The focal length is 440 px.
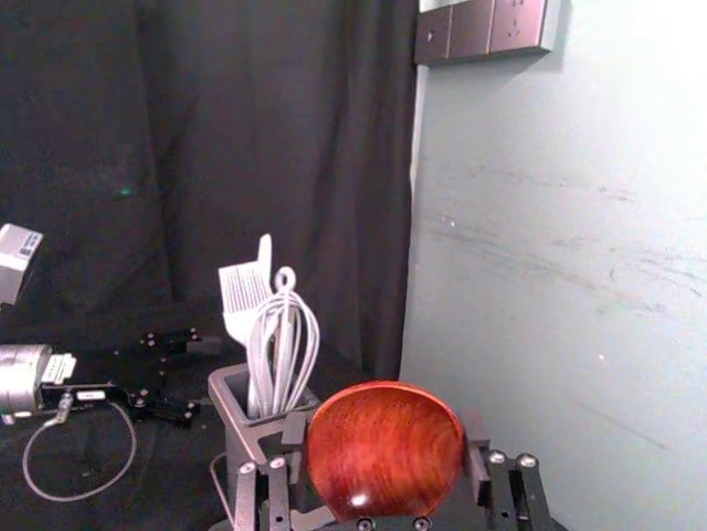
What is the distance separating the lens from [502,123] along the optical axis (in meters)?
0.743

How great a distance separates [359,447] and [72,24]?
2.439 feet

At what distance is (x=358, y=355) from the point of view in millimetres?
1033

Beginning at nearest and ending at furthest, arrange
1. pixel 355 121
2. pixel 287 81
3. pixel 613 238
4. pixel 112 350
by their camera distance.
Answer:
pixel 112 350 < pixel 613 238 < pixel 287 81 < pixel 355 121

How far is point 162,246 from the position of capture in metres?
0.791

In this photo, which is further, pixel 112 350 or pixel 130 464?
pixel 130 464

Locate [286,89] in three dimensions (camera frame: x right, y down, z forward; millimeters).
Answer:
(-122, -327, 800)

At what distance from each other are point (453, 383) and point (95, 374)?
706mm

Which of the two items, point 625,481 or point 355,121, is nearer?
point 625,481

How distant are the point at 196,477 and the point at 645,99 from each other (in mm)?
706

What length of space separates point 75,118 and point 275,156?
327mm

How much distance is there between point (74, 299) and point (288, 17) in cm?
62.1

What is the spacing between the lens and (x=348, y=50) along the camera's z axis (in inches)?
32.29

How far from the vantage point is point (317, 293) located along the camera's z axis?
96.6 centimetres

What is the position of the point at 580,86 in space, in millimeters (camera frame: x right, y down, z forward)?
(333, -263, 630)

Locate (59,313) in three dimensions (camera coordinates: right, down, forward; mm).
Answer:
(-511, 82, 750)

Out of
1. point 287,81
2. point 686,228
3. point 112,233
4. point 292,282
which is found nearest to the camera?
point 292,282

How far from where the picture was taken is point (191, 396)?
57.0 cm

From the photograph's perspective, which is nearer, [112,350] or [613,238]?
[112,350]

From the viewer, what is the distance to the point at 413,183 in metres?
0.930

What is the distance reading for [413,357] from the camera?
1010 millimetres

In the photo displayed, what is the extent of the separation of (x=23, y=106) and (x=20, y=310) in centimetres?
32.5

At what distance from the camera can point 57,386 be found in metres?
0.369
